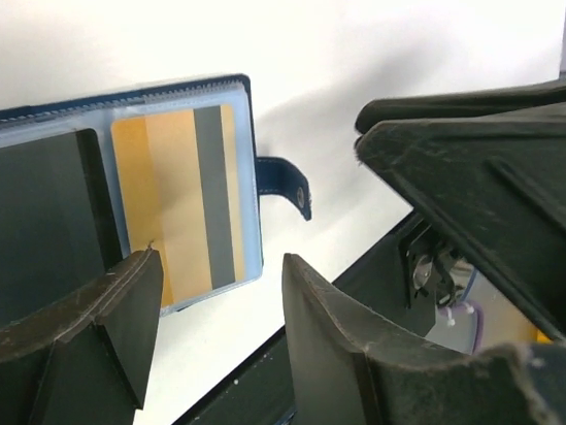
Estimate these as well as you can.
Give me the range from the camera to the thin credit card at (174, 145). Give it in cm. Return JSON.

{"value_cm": 18.5}

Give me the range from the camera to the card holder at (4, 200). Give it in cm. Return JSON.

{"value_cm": 14.9}

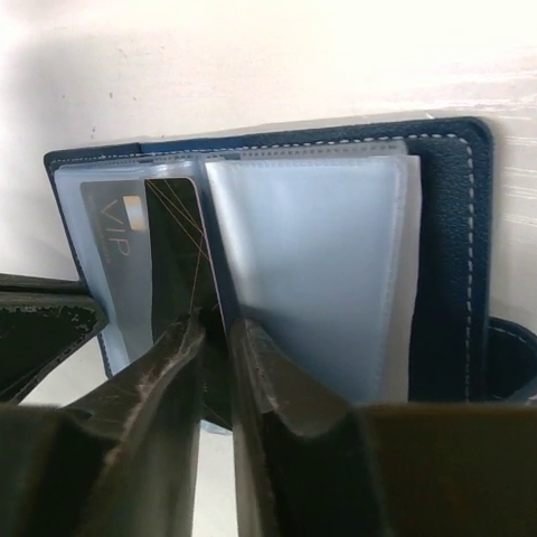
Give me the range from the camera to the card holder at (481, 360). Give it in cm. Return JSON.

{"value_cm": 10.3}

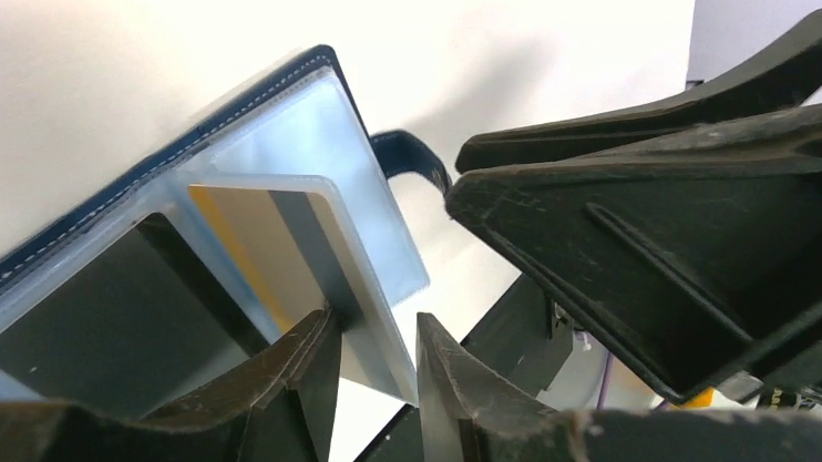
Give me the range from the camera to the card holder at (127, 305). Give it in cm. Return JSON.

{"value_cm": 13.4}

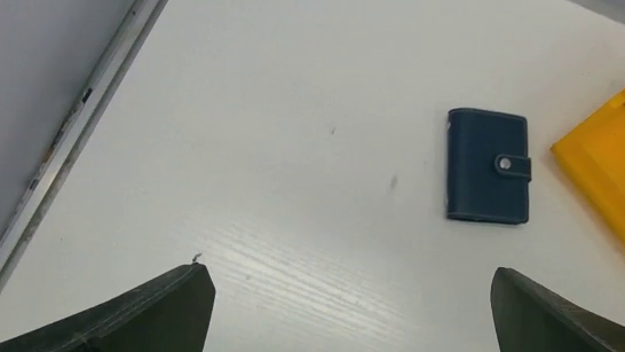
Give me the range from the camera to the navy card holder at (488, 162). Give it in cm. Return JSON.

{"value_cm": 45.1}

